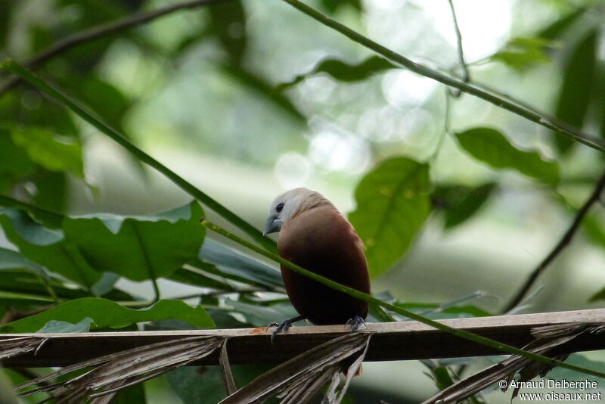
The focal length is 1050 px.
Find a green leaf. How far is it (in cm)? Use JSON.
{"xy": [138, 240], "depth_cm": 48.8}
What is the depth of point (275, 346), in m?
0.421
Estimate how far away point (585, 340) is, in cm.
39.3
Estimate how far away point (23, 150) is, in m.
0.602
